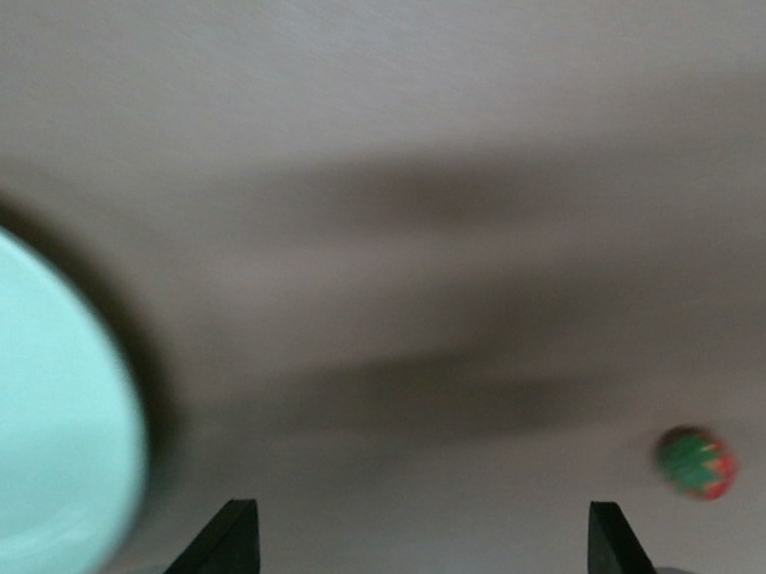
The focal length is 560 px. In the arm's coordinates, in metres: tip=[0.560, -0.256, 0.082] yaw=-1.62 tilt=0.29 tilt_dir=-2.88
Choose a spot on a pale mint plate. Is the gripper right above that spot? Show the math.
Pale mint plate: pixel (69, 436)
Spot straight below the gripper: (417, 373)
Gap right in the image ≈ -0.145 m
Gap up in the image ≈ -0.016 m
Image right, in the arm's axes = (cos(yaw), sin(yaw)) = (cos(-1.62), sin(-1.62)) = (-0.049, -0.999)
Image up, in the arm's axes = (-sin(yaw), cos(yaw)) = (0.999, -0.049)
Move = gap right × image right + gap up × image up = -0.145 × (-0.049, -0.999) + (-0.016) × (0.999, -0.049) = (-0.009, 0.146) m
Goal = tip + move = (0.560, -0.256) + (-0.009, 0.146) = (0.551, -0.110) m
Distance to move = √((-0.009)² + 0.146²) = 0.146 m
Lined up (within 0.02 m)? 0.146 ≥ 0.02, so no
